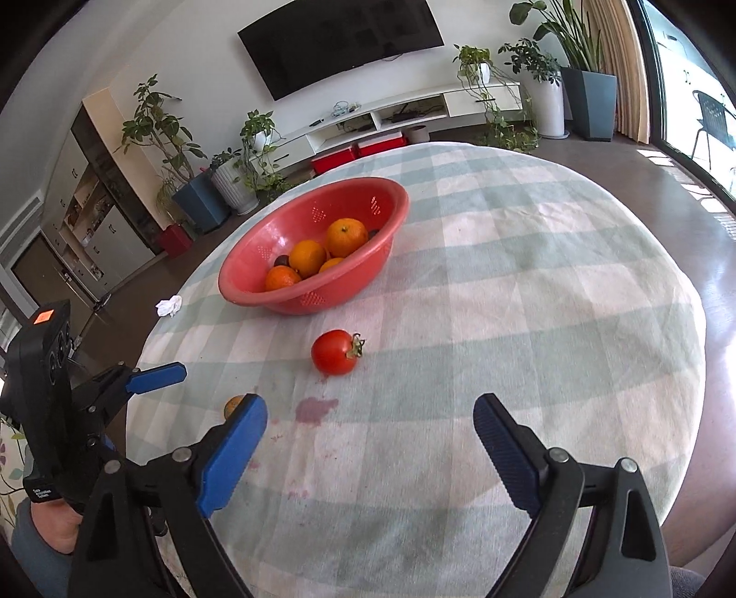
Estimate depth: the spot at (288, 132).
Close to 185.9 centimetres.
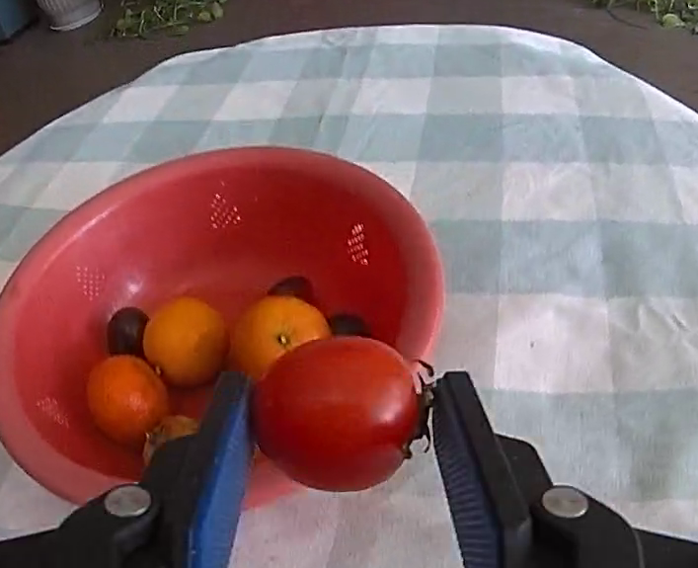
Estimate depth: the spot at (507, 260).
Close to 29.8 centimetres.
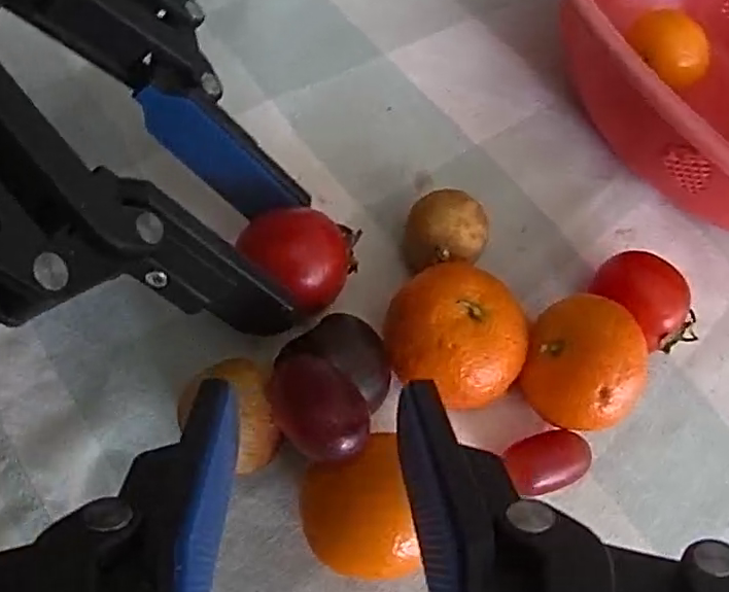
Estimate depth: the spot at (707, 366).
Close to 19.8 centimetres.
